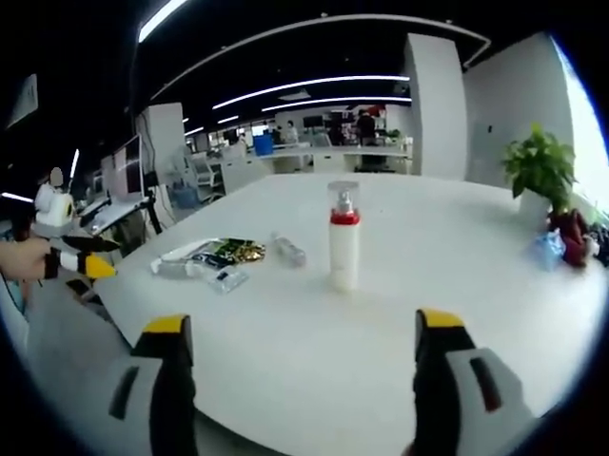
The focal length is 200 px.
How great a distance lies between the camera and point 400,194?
2.301 feet

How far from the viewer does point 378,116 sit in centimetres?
478.2

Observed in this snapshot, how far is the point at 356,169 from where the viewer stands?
10.239 feet

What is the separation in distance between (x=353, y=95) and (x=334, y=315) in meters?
6.182

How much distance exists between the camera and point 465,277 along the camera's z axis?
10.38 inches

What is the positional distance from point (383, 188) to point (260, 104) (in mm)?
5683

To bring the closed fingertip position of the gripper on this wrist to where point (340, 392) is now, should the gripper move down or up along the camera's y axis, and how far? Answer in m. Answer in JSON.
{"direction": "down", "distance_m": 0.120}

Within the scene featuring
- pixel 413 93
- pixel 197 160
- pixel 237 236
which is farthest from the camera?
pixel 197 160

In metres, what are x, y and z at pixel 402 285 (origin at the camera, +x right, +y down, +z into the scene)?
(0.163, 0.097, 0.289)

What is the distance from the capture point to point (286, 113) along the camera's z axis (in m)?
5.294

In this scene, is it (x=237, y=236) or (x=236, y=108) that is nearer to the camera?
(x=237, y=236)

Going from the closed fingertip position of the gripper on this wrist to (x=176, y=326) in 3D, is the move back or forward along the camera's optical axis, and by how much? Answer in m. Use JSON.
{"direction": "back", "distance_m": 0.049}

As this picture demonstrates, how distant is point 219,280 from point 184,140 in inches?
200.08

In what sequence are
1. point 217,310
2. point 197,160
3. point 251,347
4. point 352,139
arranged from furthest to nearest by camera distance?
1. point 352,139
2. point 197,160
3. point 217,310
4. point 251,347

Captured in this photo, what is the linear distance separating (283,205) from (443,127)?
248.9 centimetres

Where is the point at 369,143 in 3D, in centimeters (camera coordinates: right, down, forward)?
(123.3, -153.3, 331.8)

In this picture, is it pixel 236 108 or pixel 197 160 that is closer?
pixel 197 160

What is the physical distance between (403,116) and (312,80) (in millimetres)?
2723

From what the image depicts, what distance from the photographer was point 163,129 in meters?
3.347

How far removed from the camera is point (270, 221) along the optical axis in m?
0.574

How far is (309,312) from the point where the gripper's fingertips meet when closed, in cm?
15.7

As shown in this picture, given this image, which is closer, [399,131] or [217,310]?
[217,310]

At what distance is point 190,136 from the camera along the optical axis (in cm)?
491.5

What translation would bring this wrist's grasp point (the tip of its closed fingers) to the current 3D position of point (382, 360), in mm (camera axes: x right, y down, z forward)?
(81, 101, 52)

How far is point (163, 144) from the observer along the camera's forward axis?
3.434 m

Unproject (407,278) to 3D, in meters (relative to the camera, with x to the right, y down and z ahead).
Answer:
(0.179, 0.090, 0.299)

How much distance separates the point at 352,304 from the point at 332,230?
0.116m
